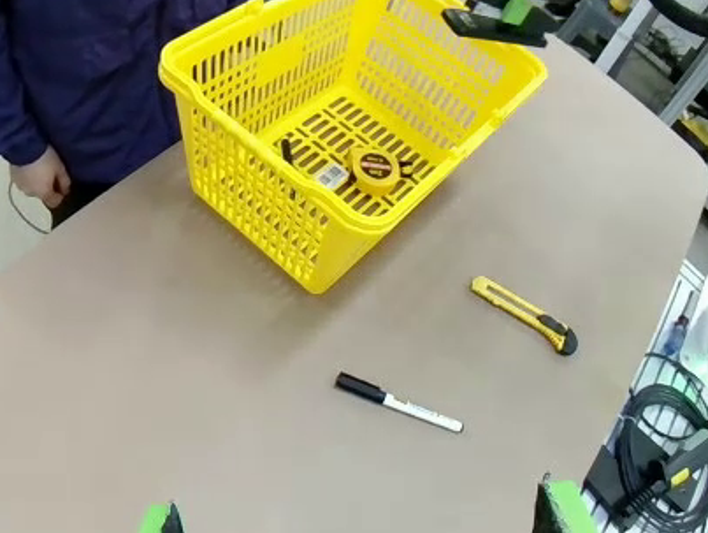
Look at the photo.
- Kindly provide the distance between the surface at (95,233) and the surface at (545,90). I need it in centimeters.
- Around 72.3 centimeters.
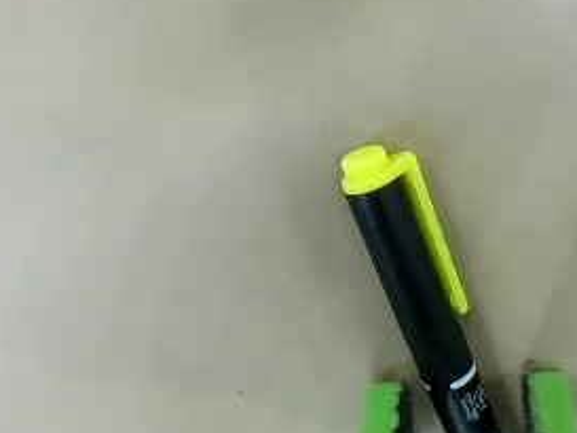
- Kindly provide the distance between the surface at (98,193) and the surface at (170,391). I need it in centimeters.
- Around 4.9 centimeters.
